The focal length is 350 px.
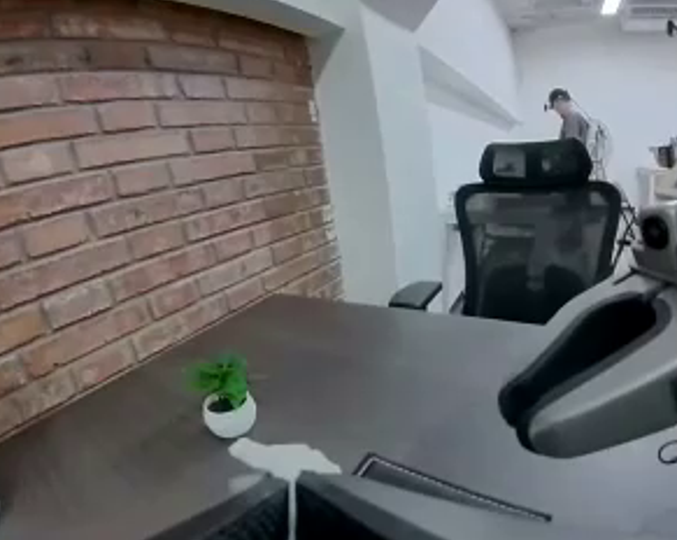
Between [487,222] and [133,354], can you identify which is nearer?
[133,354]

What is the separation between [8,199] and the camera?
37.9 cm

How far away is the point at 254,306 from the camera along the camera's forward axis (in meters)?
0.792

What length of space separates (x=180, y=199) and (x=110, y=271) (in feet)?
0.659

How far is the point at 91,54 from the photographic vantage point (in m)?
0.470

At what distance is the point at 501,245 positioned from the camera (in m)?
1.138

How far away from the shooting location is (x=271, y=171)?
86.1cm

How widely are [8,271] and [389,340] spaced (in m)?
0.608

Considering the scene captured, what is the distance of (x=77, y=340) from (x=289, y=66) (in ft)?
2.825

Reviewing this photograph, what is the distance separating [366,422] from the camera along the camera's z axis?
38.8cm

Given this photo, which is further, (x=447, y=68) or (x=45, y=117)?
(x=447, y=68)

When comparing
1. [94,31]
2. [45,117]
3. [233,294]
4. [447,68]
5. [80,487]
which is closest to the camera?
[80,487]

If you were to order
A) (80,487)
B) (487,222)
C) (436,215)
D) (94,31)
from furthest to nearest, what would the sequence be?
(436,215) > (487,222) > (94,31) > (80,487)

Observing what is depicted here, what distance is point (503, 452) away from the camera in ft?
1.053

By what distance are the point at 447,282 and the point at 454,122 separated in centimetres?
113.1

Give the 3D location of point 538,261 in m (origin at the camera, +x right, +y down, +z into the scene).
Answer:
(0.641, -0.035, 1.076)

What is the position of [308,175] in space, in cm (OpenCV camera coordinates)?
(-8.3, -27.0, 99.2)

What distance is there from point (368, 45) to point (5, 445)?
1173 millimetres

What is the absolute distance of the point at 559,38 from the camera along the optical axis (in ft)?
13.677

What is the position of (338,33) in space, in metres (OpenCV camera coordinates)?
(0.016, -0.663, 0.906)

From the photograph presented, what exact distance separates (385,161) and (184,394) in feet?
2.565

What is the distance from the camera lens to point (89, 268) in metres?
0.492

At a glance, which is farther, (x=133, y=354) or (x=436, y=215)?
(x=436, y=215)
